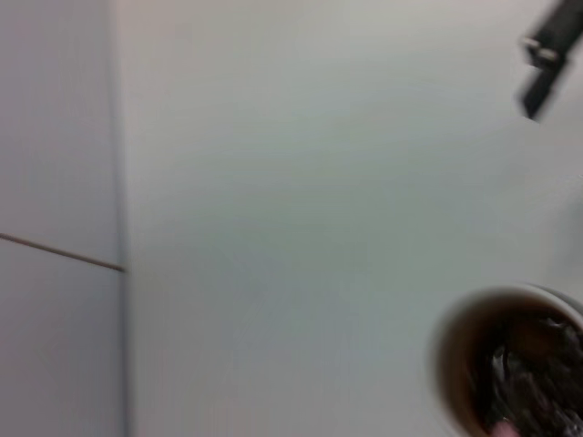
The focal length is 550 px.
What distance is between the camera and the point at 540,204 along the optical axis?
1.124ft

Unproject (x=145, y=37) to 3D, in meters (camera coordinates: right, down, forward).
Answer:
(-0.149, -0.195, 0.593)

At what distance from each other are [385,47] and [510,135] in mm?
124

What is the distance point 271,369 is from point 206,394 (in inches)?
2.47

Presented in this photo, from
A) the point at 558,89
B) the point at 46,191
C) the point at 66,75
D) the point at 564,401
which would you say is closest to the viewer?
the point at 564,401

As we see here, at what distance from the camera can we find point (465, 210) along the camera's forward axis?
1.199 feet

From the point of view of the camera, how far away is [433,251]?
37.0cm

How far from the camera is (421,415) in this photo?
0.347m

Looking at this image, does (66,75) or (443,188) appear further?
(66,75)

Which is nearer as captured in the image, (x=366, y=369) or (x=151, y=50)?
(x=366, y=369)

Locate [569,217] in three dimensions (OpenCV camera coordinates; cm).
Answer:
(16.8, -0.2, 33.2)

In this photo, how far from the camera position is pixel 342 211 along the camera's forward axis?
16.32 inches

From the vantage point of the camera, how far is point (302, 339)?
0.405 meters

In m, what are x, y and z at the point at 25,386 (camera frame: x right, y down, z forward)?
(-0.193, 0.124, 0.418)

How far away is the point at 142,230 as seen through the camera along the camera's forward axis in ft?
1.717

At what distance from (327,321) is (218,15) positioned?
1.053 ft

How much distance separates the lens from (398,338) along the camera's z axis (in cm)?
36.8

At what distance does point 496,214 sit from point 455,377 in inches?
4.36

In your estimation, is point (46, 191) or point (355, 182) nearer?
point (355, 182)

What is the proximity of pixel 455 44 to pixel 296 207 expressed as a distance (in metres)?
0.166

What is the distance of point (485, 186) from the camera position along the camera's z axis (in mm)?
363

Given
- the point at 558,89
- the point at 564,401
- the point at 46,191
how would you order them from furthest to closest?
the point at 46,191, the point at 558,89, the point at 564,401

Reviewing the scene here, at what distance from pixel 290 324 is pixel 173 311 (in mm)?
118
